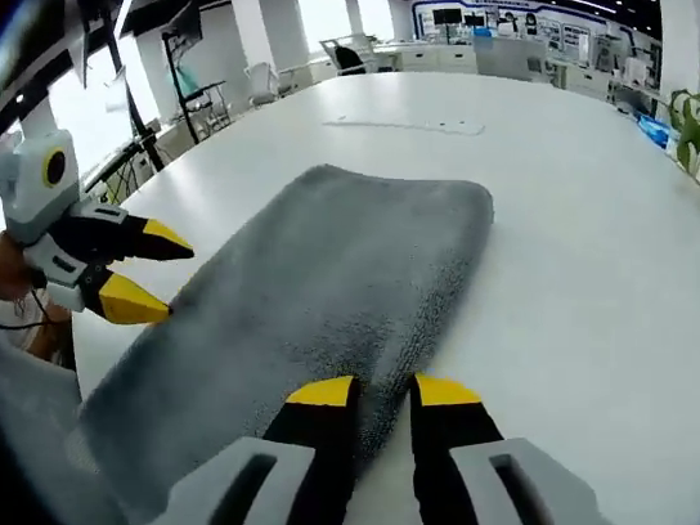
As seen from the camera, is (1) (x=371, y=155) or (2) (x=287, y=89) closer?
(1) (x=371, y=155)

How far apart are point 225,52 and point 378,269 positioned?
5.236 metres

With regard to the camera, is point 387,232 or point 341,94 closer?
point 387,232

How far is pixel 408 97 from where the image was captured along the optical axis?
520 mm

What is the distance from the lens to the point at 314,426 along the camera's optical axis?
7.2cm

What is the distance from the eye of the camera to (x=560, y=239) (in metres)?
0.170

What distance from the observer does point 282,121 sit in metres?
0.562

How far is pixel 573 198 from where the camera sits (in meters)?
0.198

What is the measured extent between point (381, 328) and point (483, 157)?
251 millimetres

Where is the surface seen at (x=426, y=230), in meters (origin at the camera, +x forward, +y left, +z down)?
(0.177, -0.051, -0.021)

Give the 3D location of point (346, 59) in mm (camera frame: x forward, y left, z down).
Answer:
(2042, 81, -1903)

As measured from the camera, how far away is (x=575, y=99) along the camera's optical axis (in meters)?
0.453

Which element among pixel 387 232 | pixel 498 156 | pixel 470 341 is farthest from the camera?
pixel 498 156

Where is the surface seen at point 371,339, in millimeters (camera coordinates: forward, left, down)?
(136, -11, 40)

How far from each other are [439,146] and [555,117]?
0.305 m

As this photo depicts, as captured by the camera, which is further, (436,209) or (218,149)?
(218,149)

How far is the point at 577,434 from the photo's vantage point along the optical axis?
3.25 inches

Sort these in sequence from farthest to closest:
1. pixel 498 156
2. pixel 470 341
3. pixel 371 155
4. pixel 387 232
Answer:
pixel 371 155 > pixel 498 156 > pixel 387 232 > pixel 470 341

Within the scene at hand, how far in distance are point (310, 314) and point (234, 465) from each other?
11.1cm

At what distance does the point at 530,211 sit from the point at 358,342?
0.616ft

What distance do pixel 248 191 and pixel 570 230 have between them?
1.188ft

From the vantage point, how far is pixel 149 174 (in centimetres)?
249.0

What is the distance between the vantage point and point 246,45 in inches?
125.58
